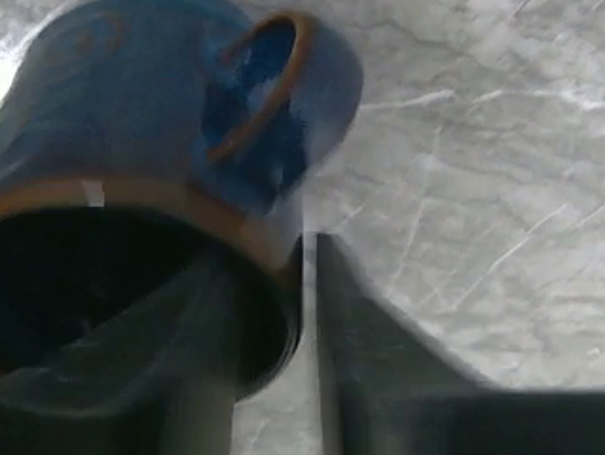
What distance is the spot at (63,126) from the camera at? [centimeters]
About 12.5 centimeters from the camera.
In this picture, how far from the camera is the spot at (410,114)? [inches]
The depth is 8.2 inches.
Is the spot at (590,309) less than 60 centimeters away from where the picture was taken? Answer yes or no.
yes
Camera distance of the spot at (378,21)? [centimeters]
The depth is 19.4 centimeters.
